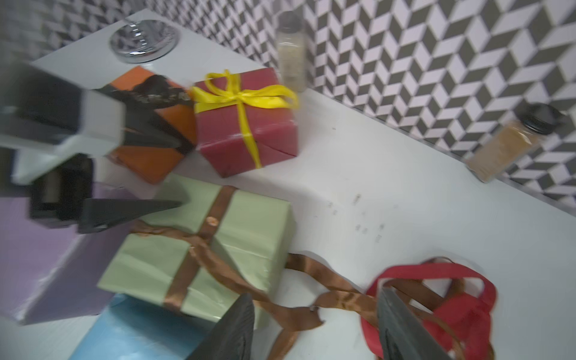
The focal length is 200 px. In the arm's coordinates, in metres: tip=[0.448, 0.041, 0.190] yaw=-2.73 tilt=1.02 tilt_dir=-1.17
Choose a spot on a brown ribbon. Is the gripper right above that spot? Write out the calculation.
Brown ribbon: pixel (297, 319)
Where the gripper would land: (294, 311)
Gap right in the picture ≈ 0.003 m
Gap up in the picture ≈ -0.007 m
Picture right, in the arm's axes = (cos(yaw), sin(yaw)) = (cos(-2.73), sin(-2.73)) = (-0.916, -0.400)
Picture up, in the arm's axes = (-sin(yaw), cos(yaw)) = (0.400, -0.916)
Move = gap right × picture right + gap up × picture up = 0.003 × (-0.916, -0.400) + (-0.007) × (0.400, -0.916) = (-0.006, 0.005) m
Goal = tip + move = (0.448, 0.041) + (-0.006, 0.005) = (0.442, 0.046) m
Distance to move = √((-0.006)² + 0.005²) = 0.008 m
Lined up (within 0.02 m)? 0.008 < 0.02, so yes
